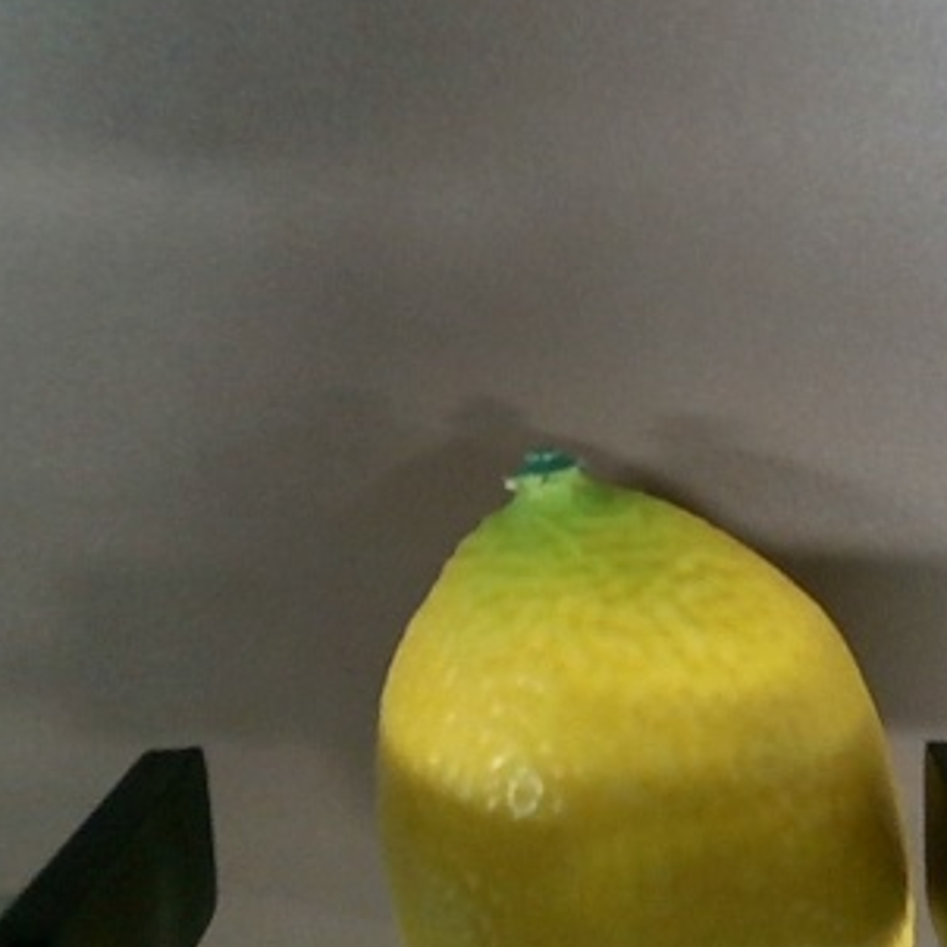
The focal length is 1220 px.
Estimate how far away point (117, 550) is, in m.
0.17
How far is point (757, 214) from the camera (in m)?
0.15
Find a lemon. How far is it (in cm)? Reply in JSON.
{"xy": [638, 816], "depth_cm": 12.7}
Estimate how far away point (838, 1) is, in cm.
14.4
